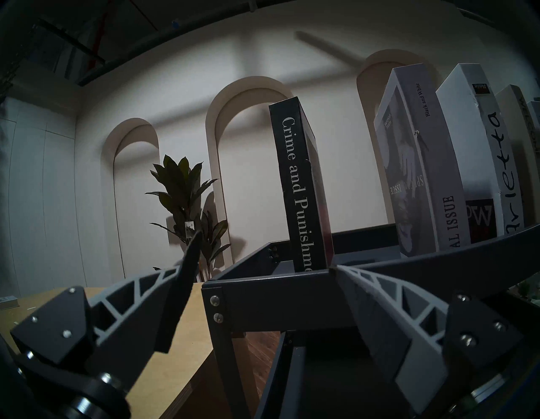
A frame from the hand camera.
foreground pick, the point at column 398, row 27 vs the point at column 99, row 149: the point at column 398, row 27
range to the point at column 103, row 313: 0.06 metres
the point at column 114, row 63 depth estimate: 1.98 metres
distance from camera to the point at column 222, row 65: 1.72 metres
